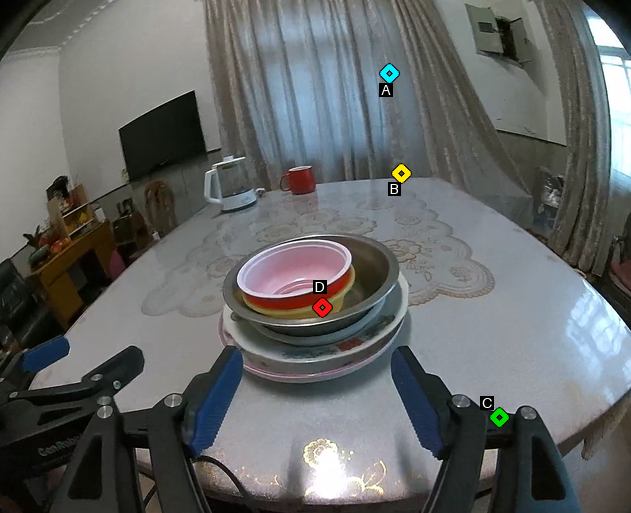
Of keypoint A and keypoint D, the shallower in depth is keypoint D.
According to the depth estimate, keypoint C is 5.9 centimetres from the camera.
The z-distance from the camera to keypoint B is 181.5 centimetres.
